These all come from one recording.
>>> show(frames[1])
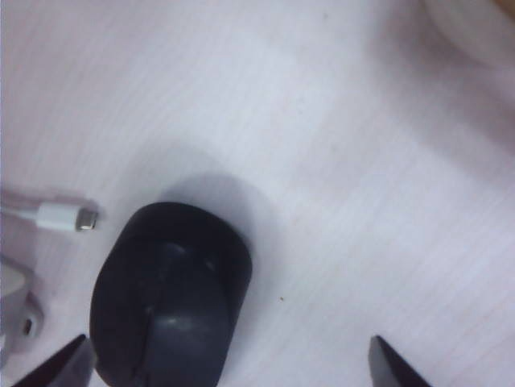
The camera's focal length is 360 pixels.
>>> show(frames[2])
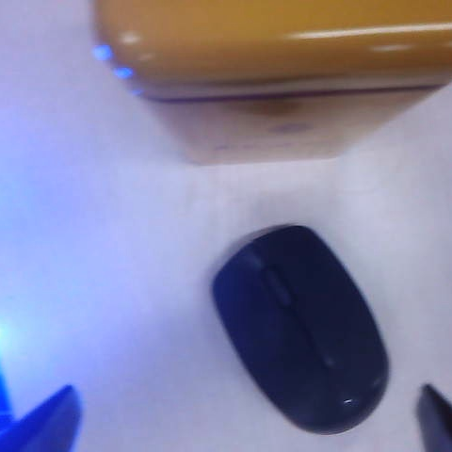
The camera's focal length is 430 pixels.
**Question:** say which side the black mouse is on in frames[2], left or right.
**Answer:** Right.

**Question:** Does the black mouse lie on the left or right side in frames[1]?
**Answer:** Left.

